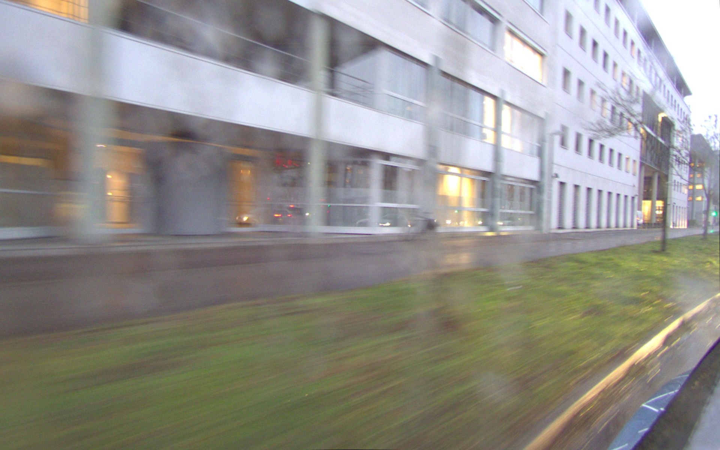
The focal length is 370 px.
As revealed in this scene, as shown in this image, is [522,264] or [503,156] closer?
[522,264]

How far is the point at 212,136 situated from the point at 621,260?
38.6ft

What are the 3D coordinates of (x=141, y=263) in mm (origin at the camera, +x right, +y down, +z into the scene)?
(-3613, 702, 6298)

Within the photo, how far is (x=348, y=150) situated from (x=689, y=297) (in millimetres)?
9516

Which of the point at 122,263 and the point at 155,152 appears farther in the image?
the point at 155,152

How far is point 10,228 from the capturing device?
773 cm

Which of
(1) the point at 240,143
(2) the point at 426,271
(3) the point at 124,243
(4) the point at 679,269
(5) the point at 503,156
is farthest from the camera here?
(5) the point at 503,156

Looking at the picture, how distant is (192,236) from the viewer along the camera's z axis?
9.93m

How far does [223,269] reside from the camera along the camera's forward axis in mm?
5913

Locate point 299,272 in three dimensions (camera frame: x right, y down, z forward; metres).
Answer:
(-0.89, 0.79, 5.89)

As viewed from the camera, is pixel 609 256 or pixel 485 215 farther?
pixel 485 215

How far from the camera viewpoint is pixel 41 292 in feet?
13.6

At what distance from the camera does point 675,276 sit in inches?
328

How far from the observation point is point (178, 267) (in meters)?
6.11

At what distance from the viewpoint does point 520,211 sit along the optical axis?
2024cm

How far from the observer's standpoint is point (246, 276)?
5.43 m

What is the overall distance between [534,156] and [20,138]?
892 inches

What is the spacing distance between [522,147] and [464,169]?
223 inches

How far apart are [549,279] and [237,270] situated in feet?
18.0

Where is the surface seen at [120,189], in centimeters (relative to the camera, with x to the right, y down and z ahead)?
(-994, -126, 1574)

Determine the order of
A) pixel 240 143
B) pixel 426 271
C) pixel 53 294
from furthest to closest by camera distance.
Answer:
pixel 240 143 > pixel 426 271 > pixel 53 294

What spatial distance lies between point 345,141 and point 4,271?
27.7 feet

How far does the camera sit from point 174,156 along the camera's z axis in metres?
10.2
